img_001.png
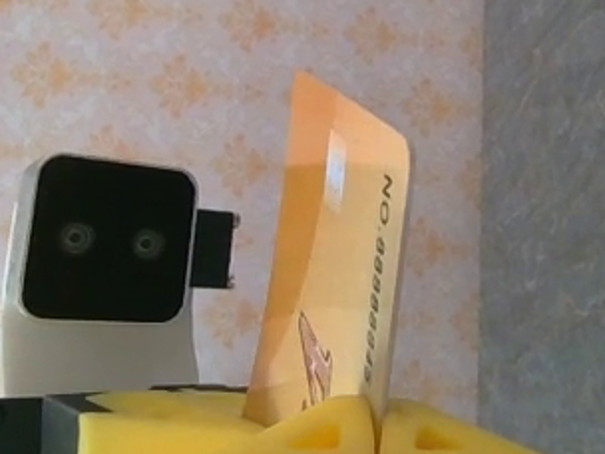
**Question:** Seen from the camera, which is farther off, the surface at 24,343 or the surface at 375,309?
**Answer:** The surface at 24,343.

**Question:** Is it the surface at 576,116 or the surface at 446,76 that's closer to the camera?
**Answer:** The surface at 576,116.

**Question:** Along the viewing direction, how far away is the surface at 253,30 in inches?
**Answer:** ~29.8 in.

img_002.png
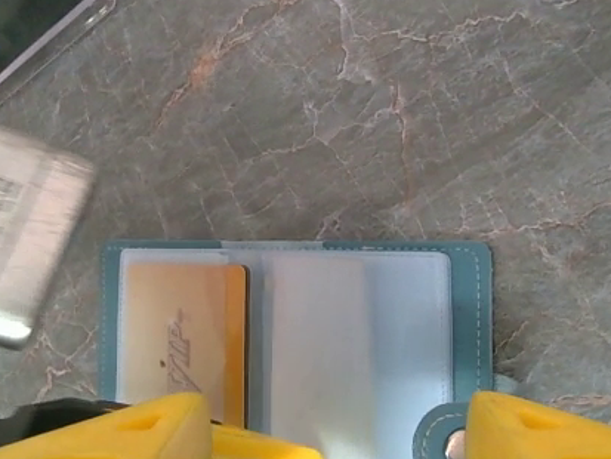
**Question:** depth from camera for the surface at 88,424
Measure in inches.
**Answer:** ~3.2 in.

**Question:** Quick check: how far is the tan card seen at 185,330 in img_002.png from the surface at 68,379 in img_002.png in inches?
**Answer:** ~3.0 in.

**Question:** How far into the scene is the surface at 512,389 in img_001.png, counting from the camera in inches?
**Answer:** ~24.6 in.

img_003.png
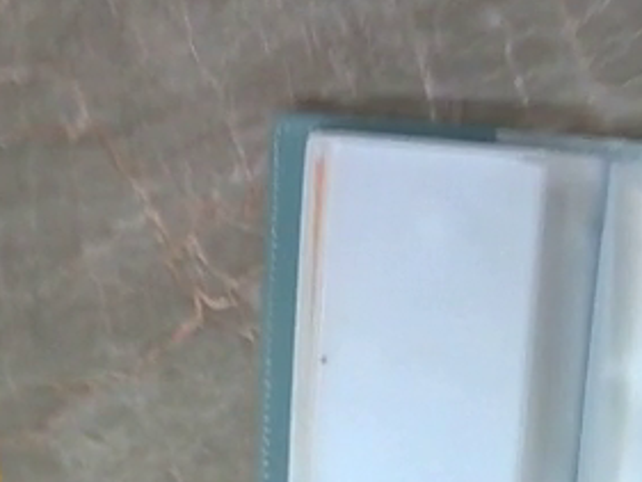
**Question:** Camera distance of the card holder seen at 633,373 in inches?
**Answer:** ~6.9 in.

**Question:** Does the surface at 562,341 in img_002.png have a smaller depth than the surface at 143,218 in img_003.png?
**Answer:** Yes.

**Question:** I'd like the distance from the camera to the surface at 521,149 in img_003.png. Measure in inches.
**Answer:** ~7.2 in.

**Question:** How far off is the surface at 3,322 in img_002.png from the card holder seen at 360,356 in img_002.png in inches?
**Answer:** ~4.3 in.

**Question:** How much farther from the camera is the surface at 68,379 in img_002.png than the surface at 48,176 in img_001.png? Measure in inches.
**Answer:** 2.3 in.

